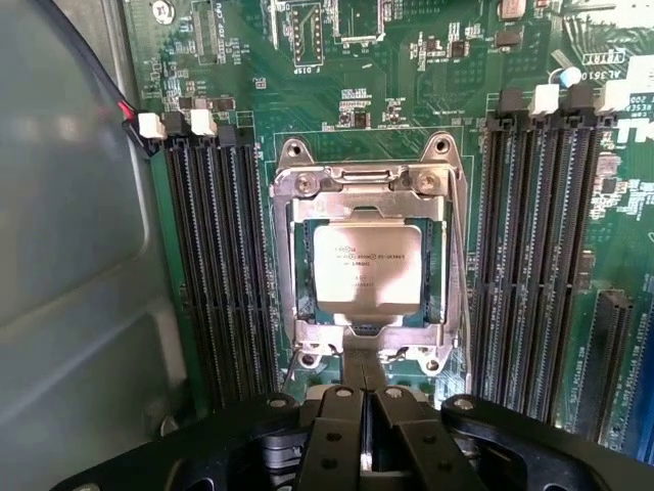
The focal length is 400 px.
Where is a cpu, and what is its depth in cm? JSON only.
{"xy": [368, 267], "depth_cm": 16.0}
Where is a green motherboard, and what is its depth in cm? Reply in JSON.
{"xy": [408, 93], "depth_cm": 14.5}
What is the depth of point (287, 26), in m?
0.144
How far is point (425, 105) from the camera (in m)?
0.145
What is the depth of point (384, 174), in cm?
15.0
